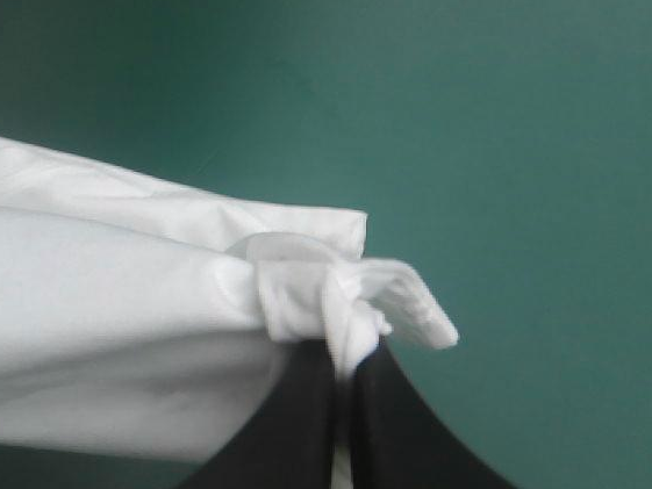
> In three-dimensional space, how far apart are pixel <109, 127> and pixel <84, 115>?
Approx. 15 mm.
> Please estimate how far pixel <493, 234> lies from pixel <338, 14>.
Approx. 158 mm.
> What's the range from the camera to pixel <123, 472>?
Approx. 268 mm.
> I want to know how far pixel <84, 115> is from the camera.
Approx. 311 mm.
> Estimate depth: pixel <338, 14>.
Approx. 338 mm.
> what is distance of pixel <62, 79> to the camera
Approx. 315 mm.
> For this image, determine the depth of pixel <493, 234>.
Approx. 309 mm.
